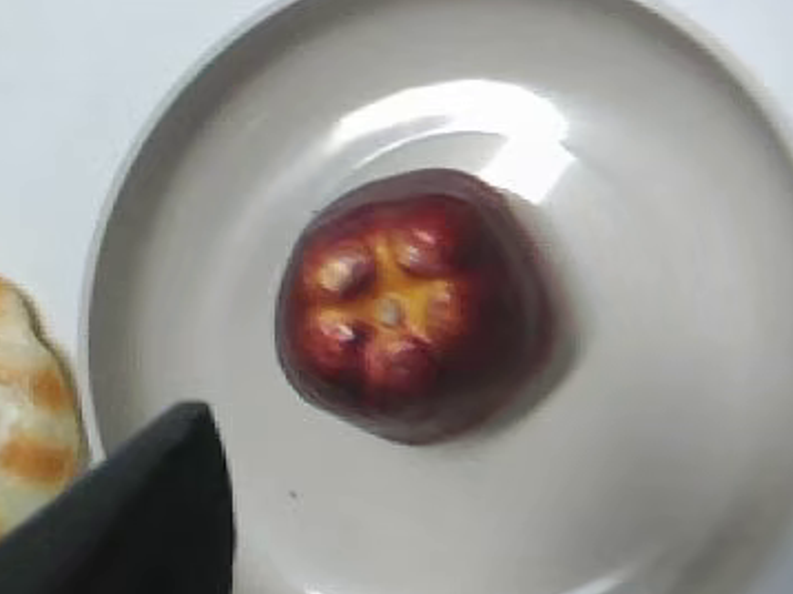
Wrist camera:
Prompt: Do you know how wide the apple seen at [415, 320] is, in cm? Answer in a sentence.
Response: The breadth of the apple seen at [415, 320] is about 7 cm.

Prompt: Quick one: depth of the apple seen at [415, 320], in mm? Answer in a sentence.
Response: The apple seen at [415, 320] has a depth from the camera of 275 mm.

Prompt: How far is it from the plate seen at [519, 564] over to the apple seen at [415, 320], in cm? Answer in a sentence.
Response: Measured point to point, the plate seen at [519, 564] and the apple seen at [415, 320] are 8 cm apart.

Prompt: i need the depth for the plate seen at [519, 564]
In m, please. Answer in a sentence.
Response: The camera sees the plate seen at [519, 564] at a depth of 0.31 m.

